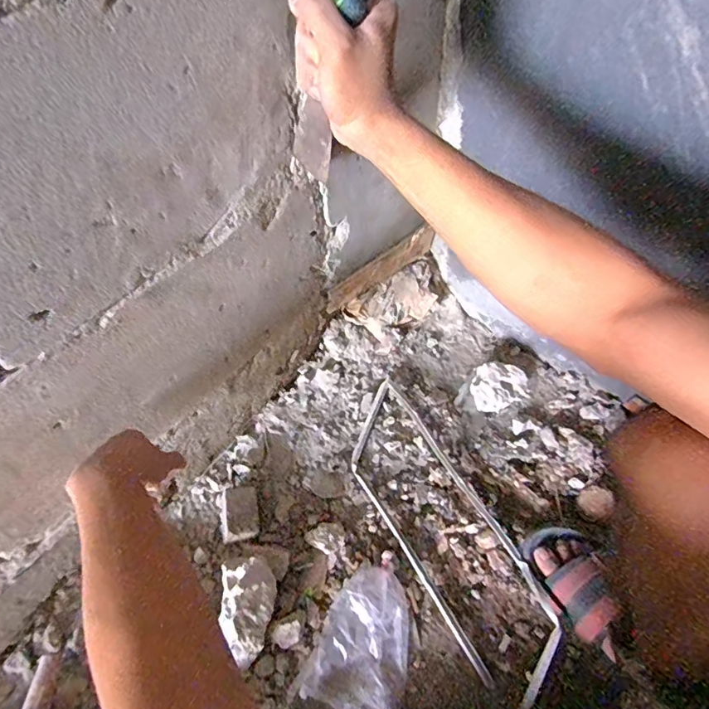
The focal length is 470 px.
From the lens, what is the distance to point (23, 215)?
11.68 inches

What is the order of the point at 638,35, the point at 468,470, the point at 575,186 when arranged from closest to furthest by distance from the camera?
the point at 638,35 < the point at 575,186 < the point at 468,470

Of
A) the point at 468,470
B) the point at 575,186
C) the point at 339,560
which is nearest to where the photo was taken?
the point at 575,186

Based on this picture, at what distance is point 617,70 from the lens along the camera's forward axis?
445 millimetres

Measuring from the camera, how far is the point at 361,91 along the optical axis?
32.6 cm

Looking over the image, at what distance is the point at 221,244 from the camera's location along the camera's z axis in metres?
0.452

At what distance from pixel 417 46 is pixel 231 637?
2.342 feet

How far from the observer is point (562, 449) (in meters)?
0.690

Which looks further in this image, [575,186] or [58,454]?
[575,186]

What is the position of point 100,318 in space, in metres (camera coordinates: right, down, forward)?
(-0.211, -0.030, 0.385)

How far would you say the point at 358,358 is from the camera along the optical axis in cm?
76.1

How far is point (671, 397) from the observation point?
0.917 ft

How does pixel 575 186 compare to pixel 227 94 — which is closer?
pixel 227 94

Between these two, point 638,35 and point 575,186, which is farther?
point 575,186

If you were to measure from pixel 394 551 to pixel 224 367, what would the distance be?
33.0 cm

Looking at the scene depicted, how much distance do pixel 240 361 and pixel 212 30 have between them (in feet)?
1.152

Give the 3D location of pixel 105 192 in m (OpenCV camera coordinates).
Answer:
(-0.178, -0.115, 0.333)

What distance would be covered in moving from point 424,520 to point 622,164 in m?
0.495

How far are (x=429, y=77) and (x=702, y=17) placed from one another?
0.274 meters

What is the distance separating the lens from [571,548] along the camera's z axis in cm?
60.7

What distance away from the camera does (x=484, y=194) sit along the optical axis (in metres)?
0.347

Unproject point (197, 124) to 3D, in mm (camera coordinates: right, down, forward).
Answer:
(-122, -178, 363)

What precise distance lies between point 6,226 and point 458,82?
0.493 meters
